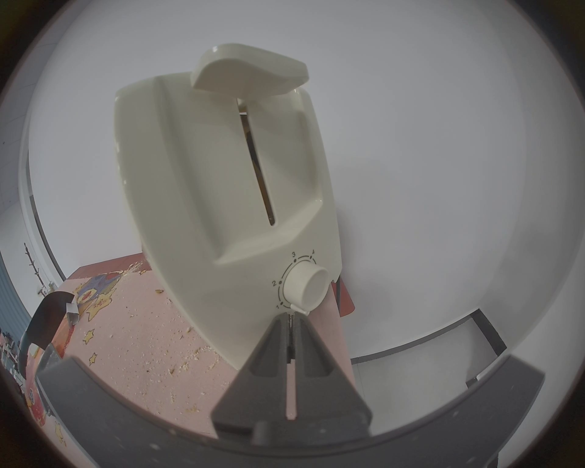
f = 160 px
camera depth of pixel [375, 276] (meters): 0.346
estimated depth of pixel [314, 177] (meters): 0.101
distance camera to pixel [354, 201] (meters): 0.272
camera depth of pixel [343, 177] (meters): 0.255
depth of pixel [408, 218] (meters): 0.279
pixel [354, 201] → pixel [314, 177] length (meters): 0.198
